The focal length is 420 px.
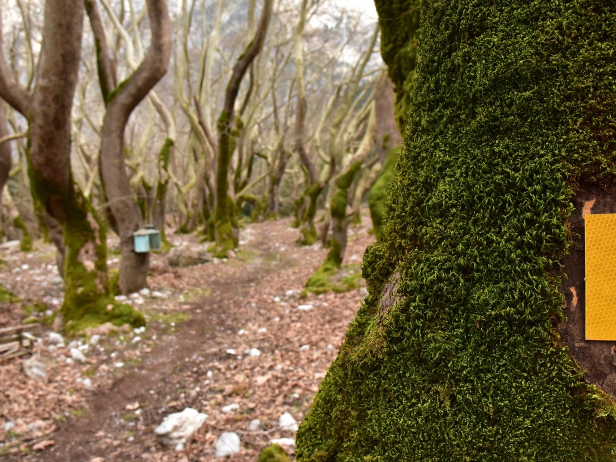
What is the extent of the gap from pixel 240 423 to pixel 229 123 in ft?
29.2

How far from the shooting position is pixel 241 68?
9847 millimetres

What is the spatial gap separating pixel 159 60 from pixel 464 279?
6.70 meters

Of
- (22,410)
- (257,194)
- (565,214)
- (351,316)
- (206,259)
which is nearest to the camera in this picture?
(565,214)

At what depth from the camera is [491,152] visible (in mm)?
1268

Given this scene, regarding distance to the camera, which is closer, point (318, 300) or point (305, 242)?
point (318, 300)

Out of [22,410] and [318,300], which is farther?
[318,300]

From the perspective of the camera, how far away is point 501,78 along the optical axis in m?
1.27

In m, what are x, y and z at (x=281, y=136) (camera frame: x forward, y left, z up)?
(19.31, 1.22, 4.37)

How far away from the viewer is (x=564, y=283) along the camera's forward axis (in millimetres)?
1222

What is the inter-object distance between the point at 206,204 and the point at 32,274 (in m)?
8.21

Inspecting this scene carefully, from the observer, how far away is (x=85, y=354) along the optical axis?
5280 mm

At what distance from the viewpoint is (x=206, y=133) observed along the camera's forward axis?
487 inches

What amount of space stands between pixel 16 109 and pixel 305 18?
6732 millimetres

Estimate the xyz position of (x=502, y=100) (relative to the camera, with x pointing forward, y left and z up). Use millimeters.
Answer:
(1264, -582, 391)

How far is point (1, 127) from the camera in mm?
9517

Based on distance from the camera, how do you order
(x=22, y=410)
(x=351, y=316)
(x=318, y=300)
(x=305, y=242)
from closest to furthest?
(x=22, y=410), (x=351, y=316), (x=318, y=300), (x=305, y=242)

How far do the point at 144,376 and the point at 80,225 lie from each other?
260 cm

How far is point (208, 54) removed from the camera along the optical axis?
11.6m

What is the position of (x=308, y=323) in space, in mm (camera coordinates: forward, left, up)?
(6310, -5, -1383)

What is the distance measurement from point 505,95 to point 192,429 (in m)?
3.56

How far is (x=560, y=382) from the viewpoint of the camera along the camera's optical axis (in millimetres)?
1203

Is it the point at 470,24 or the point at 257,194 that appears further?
the point at 257,194
